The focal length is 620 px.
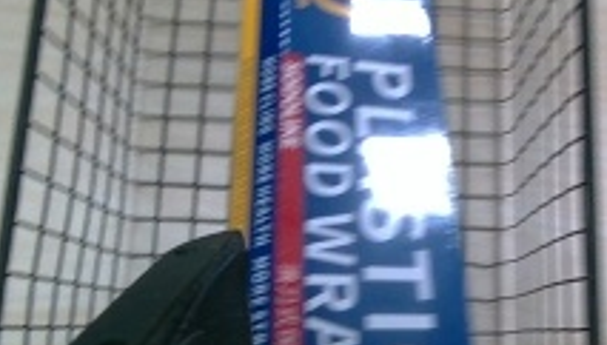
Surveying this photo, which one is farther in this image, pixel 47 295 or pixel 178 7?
pixel 178 7

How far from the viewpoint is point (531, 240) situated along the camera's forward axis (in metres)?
0.231

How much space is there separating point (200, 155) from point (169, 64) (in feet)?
0.126

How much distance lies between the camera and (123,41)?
0.255 m

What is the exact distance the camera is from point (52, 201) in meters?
0.245

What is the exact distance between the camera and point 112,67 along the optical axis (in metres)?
0.254

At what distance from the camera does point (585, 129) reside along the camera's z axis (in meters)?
0.160

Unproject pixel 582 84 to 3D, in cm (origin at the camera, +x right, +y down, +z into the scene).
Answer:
(7.7, -2.5, 16.4)

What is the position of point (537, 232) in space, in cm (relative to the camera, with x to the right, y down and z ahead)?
(9.2, 2.3, 23.2)

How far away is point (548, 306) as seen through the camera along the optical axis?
0.223 m

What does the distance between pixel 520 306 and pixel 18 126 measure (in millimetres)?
174

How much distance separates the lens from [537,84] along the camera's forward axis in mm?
247

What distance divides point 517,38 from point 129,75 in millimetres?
155

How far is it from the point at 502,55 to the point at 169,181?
0.141 m

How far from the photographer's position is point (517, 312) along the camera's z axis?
22.4cm

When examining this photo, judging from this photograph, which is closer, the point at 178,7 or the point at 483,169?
the point at 483,169

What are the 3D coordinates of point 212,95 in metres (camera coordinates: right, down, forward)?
(-0.034, -0.029, 0.251)

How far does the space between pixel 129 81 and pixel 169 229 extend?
0.195 feet

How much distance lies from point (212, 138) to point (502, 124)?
0.114 m

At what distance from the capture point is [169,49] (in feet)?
0.840
